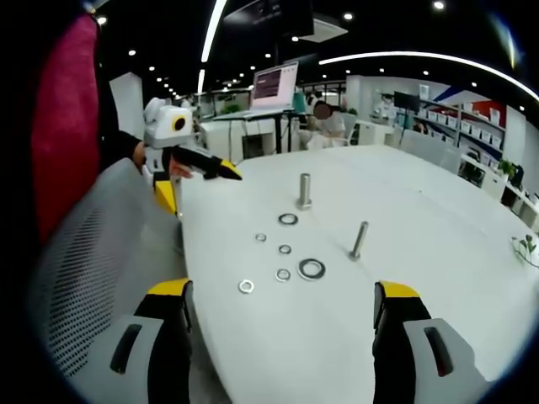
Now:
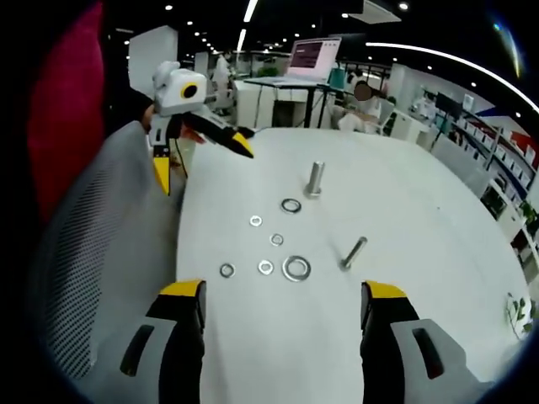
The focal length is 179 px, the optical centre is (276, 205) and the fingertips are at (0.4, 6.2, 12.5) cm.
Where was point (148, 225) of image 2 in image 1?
[153, 258]
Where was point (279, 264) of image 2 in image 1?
[294, 270]
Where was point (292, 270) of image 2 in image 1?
[307, 272]
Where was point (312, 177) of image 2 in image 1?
[301, 190]
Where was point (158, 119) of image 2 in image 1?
[152, 151]
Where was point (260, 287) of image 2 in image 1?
[281, 294]
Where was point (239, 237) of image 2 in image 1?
[249, 255]
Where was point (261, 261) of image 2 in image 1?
[276, 270]
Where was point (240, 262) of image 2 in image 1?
[256, 276]
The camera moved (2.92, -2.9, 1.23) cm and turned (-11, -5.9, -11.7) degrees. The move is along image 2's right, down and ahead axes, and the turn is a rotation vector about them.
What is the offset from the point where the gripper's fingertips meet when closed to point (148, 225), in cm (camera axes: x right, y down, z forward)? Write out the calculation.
Same point in image 1: (153, 258)
Lens distortion: significant, but it mostly cancels in the depth
Without the rotation = (153, 258) rotated by (11, 5.9, 11.7) degrees = (177, 199)
Shift in x = 177 - 148 = 29 px
Pixels from centre = 177 - 276 = -99 px
Depth = (focal length * move right - pixels from centre * move ahead) / shift = (179 * 2.92 - (-99) * 1.23) / 29 = (522.68 - (-121.77)) / 29 = 644.45 / 29 = 22.2 cm
Right of the camera ~ -19.5 cm
Down from the camera ~ 3.0 cm
From the fingertips = (right, down, depth) - fingertips = (-19.5, 3.0, 22.2) - (0.4, 6.2, 12.5) = (-19.9, -3.2, 9.7) cm
Between the fingers? no
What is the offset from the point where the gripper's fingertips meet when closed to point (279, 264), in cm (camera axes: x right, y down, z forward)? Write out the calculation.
Same point in image 1: (294, 270)
Lens distortion: small
Without the rotation = (294, 270) rotated by (11, 5.9, 11.7) degrees = (302, 238)
Shift in y = 238 - 264 = -26 px
Pixels from centre = 238 - 205 = 33 px
Depth = (focal length * move down - pixels from centre * move ahead) / shift = (179 * (-2.9) - 33 * 1.23) / (-26) = (-519.1 - 40.59) / (-26) = -559.69 / (-26) = 21.5 cm
Right of the camera ~ 0.4 cm
Down from the camera ~ 7.4 cm
From the fingertips = (right, down, depth) - fingertips = (0.4, 7.4, 21.5) - (0.4, 6.2, 12.5) = (0.0, 1.2, 9.0) cm
Between the fingers? no
